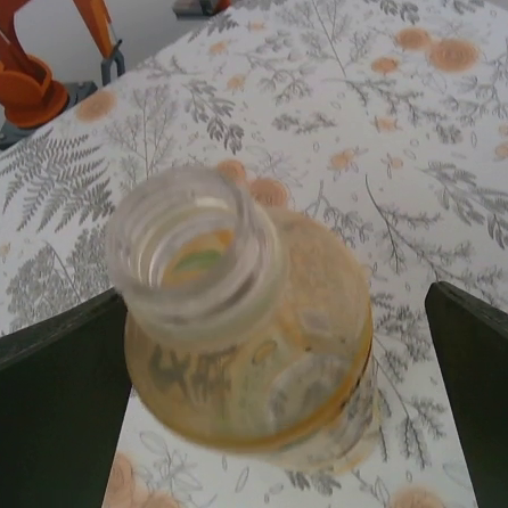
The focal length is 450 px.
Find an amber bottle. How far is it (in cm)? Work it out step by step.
Position in the image: (246, 338)
Edge pixels: (228, 180), (255, 450)
Span in pixels = √((255 - 228)² + (450 - 180)²) = 271 px
True span ≈ 5.7 cm
Depth = focal length · true span / span in pixels = 450 · 5.7 / 271 = 9.5 cm
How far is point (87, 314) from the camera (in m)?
0.11
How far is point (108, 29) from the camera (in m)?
0.48
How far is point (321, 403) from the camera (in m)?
0.10
